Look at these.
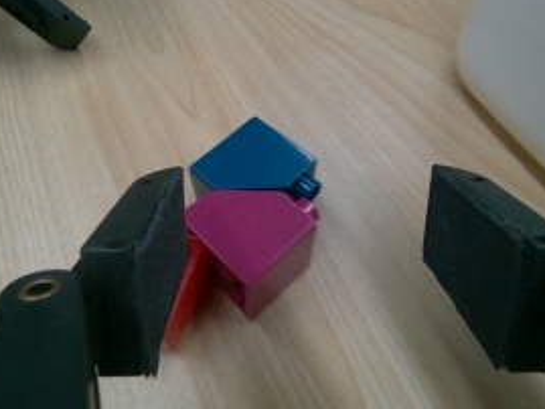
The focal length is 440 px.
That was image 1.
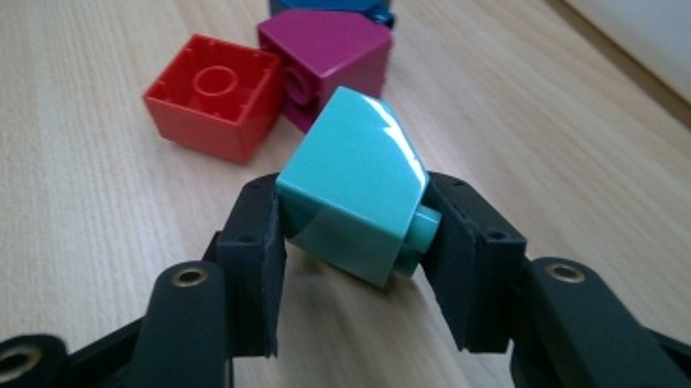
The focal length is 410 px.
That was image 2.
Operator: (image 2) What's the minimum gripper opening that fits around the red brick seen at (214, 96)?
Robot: 3.8 centimeters.
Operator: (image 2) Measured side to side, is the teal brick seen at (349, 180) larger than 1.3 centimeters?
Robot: Yes.
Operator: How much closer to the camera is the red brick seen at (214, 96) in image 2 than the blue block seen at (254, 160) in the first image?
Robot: 2.4 centimeters.
